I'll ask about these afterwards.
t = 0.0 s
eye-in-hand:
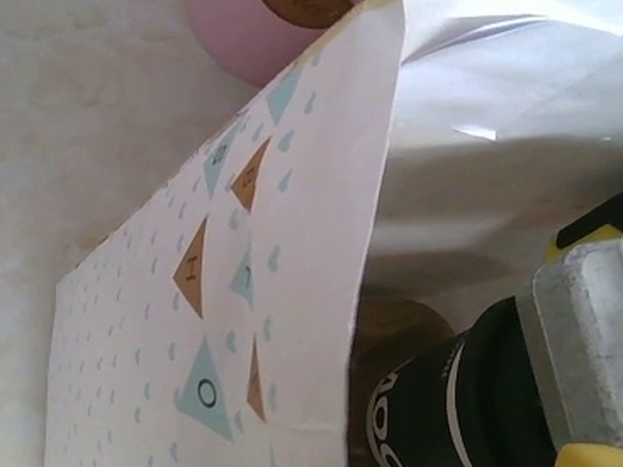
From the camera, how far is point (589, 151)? 17.6 cm.
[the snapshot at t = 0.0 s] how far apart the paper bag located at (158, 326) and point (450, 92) They're about 9.3 cm apart.
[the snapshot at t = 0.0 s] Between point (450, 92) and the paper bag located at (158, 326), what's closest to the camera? Point (450, 92) is in front.
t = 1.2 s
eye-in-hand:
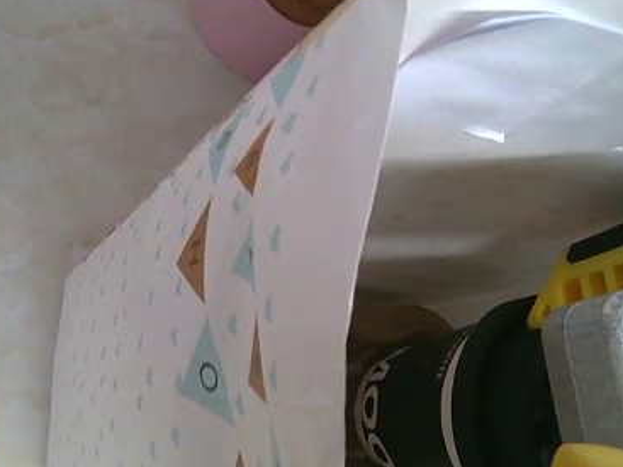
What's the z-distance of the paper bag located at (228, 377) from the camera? Around 12.9 cm.
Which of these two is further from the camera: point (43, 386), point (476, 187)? Point (43, 386) sits farther back.
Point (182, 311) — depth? I'd say 15.7 cm.
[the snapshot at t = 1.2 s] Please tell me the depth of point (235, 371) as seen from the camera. It's roughly 12.6 cm from the lens.
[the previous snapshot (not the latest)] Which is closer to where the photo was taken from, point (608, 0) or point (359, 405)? It looks like point (608, 0) is nearer.
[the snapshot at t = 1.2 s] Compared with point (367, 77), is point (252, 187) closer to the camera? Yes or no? no
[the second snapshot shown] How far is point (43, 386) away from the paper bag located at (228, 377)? I get 20.4 cm.
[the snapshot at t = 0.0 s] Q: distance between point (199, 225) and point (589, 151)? The distance is about 10.1 cm.
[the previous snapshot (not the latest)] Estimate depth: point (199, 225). I'd say 15.3 cm.
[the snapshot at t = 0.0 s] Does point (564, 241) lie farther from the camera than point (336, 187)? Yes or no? yes
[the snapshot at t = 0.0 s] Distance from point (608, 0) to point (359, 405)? I get 27.6 cm.
